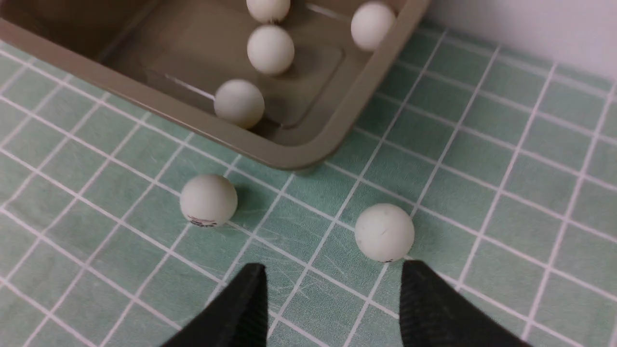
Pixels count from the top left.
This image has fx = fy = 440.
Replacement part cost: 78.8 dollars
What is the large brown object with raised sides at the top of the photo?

A tray or shallow box

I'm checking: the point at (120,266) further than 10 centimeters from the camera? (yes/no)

Yes.

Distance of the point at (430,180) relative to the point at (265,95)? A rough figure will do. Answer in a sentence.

The point at (265,95) and the point at (430,180) are 14 centimeters apart.

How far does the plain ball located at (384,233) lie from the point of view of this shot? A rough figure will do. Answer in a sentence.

Looking through the camera, the plain ball located at (384,233) is about 26 centimeters away.

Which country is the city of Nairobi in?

Kenya

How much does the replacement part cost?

The replacement part costs 78.8 dollars.

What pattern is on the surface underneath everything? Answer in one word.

Grid

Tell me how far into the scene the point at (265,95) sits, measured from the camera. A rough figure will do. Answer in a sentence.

From the lens, the point at (265,95) is about 34 centimeters away.

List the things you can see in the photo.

Pale balls, brown tray, green gridded mat, dark gripper fingers

